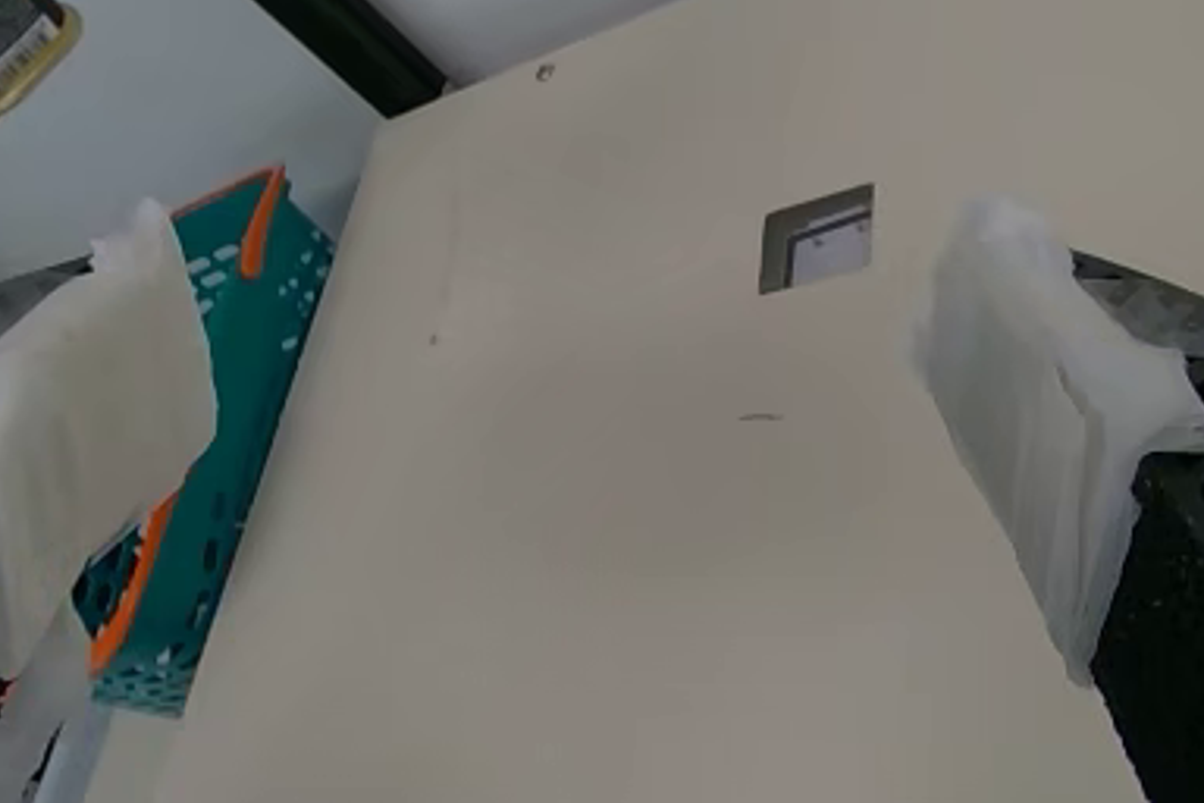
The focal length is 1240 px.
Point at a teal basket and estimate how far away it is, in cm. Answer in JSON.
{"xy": [255, 258], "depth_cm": 82.4}
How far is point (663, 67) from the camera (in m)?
0.755
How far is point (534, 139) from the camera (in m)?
0.794
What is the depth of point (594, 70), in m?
0.796
